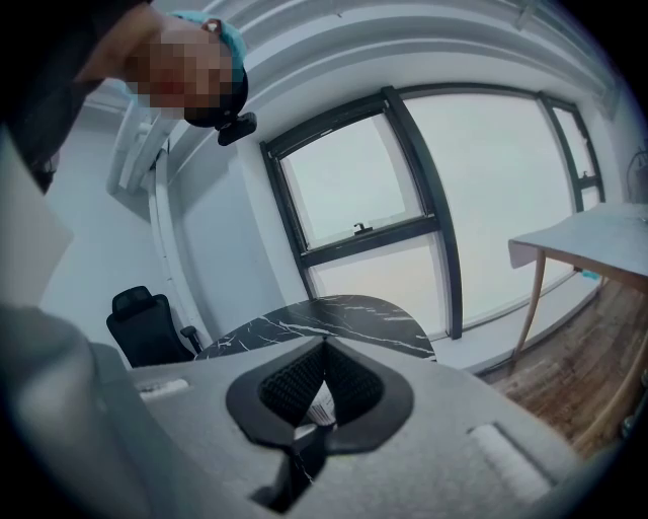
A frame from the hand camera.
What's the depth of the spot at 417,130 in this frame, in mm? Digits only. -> 634
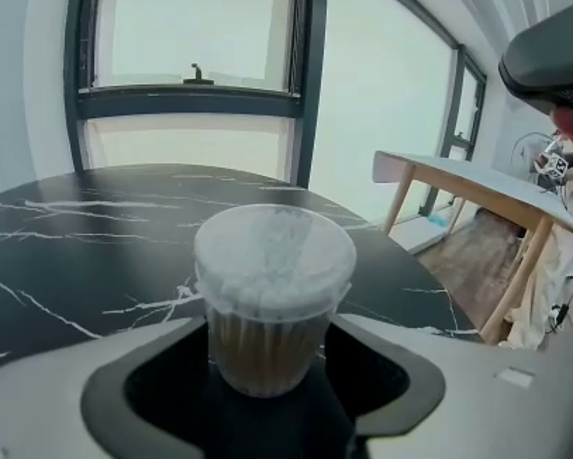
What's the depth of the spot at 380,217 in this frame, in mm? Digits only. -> 1730
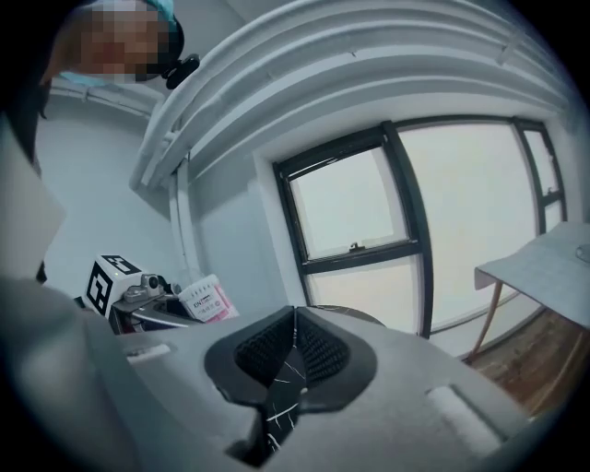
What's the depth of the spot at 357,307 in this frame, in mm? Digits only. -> 1030
